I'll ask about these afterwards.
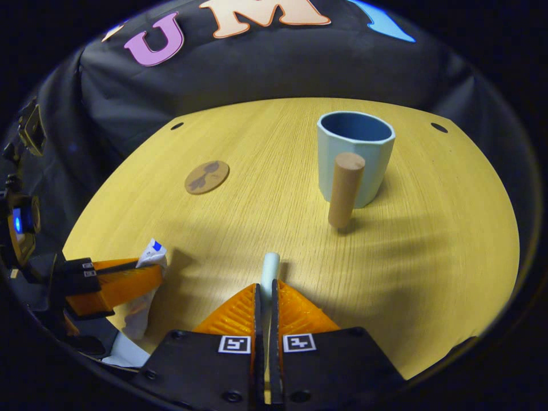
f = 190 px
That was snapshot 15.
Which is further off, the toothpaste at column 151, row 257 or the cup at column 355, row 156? The toothpaste.
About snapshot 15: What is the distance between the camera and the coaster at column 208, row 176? ~0.294 meters.
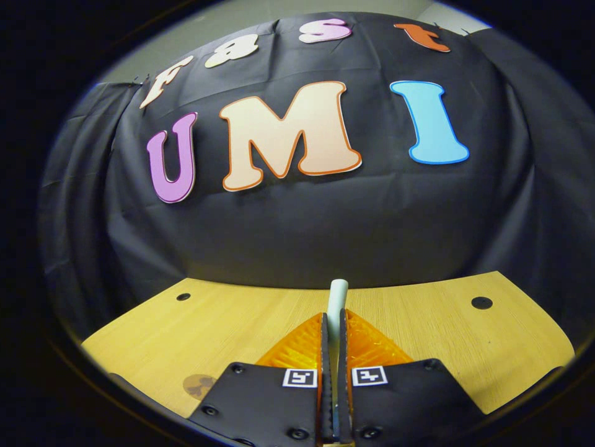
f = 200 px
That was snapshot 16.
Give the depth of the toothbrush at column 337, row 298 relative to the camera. ~0.141 meters.
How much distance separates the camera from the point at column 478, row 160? ~0.308 meters.
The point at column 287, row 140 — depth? ~0.439 meters.
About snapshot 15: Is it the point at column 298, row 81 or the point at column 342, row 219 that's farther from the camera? The point at column 298, row 81.
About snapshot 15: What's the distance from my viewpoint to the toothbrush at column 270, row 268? ~0.149 meters.
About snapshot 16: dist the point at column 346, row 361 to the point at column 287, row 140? ~0.477 meters.
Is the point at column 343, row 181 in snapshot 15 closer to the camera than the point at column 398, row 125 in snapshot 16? Yep.
